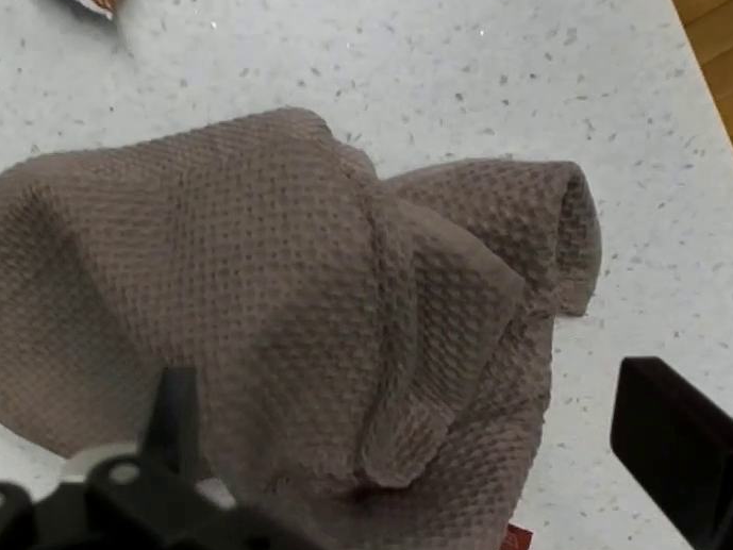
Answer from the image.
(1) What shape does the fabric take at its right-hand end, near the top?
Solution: A rolled, tube-like fold
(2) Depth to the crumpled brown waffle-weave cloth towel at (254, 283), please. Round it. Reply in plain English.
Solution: Close to 0.25 m.
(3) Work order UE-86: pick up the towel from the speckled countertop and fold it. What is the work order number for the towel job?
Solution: UE-86
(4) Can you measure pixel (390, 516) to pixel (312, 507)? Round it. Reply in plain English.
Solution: Around 0.03 m, point to point.
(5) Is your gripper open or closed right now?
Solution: Your gripper is open.
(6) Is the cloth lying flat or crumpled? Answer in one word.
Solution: Crumpled
